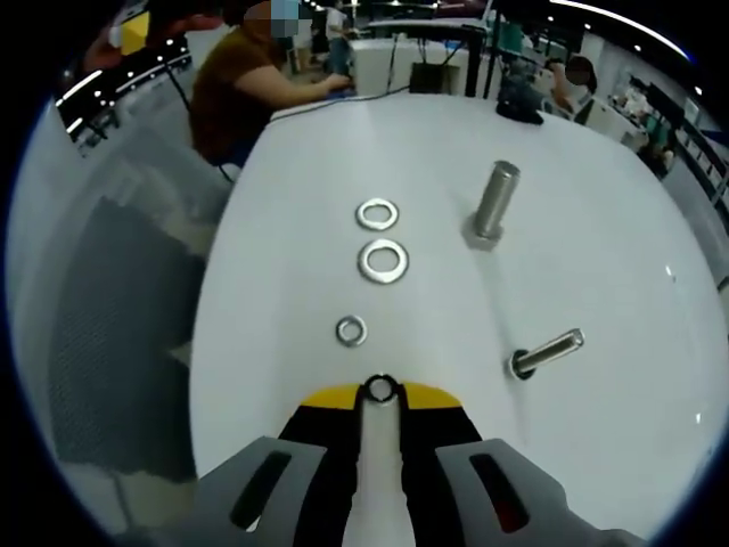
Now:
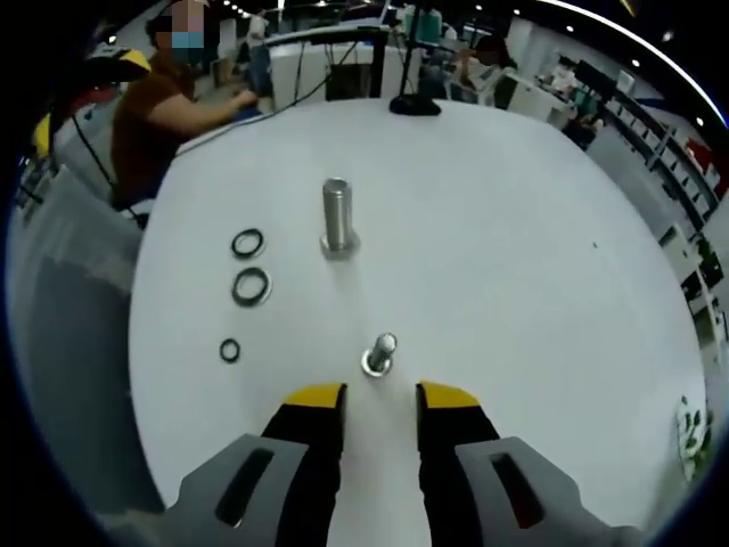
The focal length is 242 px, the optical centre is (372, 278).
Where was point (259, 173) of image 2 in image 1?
[378, 148]
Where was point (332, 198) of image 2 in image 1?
[498, 180]
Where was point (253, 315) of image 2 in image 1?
[385, 293]
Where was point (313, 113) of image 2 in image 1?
[423, 102]
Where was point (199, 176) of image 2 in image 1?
[304, 142]
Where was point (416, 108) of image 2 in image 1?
[520, 115]
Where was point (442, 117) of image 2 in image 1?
[545, 128]
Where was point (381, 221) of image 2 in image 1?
[514, 218]
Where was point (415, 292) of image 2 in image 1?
[549, 294]
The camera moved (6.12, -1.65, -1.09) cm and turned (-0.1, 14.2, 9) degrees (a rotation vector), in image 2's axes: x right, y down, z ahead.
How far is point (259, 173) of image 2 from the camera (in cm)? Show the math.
Match in image 1: (378, 148)
Lens distortion: too large to triangulate
Estimated depth ≈ 25.7 cm
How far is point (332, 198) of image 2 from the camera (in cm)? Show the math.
Match in image 1: (498, 180)
Lens distortion: too large to triangulate
Estimated depth ≈ 15.0 cm
